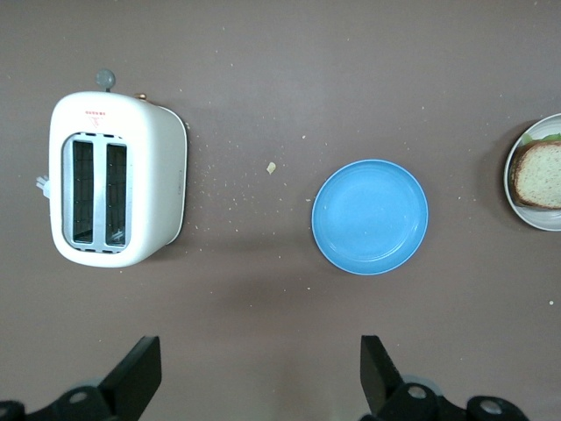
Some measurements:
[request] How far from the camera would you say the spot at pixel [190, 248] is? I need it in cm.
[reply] 59.9
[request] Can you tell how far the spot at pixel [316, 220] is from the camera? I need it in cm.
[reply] 57.8
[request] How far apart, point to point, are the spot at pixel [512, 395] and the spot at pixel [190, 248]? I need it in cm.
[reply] 67.6
